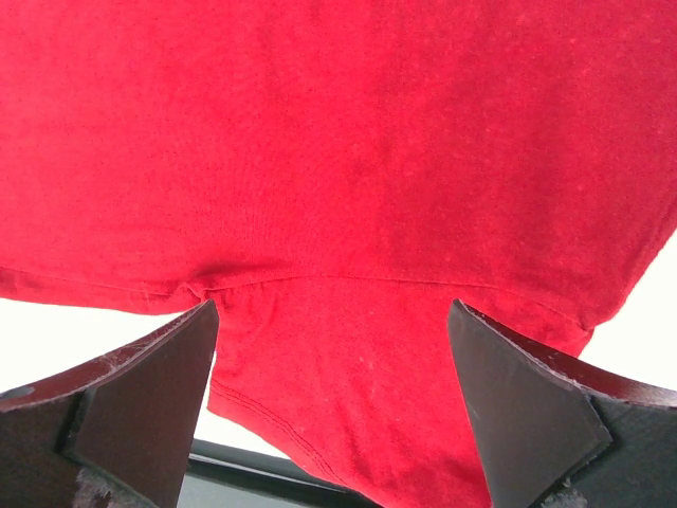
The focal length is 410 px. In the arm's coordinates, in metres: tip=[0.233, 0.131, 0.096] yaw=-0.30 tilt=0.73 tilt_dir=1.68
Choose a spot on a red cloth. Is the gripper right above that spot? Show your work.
Red cloth: at (336, 168)
Where the gripper would land: (383, 264)
Error right in the image: about -0.025 m
Error up in the image: about 0.051 m
Image right, in the arm's axes = (cos(yaw), sin(yaw)) = (cos(-0.30), sin(-0.30)) = (0.955, -0.296)
Image up, in the arm's axes = (-sin(yaw), cos(yaw)) = (0.296, 0.955)
Move = error right * image right + error up * image up = -0.025 * (0.955, -0.296) + 0.051 * (0.296, 0.955) = (-0.009, 0.056) m
Target = tip + move = (0.233, 0.131) + (-0.009, 0.056) = (0.224, 0.187) m
Length of the move = sqrt((-0.009)^2 + 0.056^2) = 0.057 m
Lined up (within 0.02 m)? 0.057 >= 0.02, so no
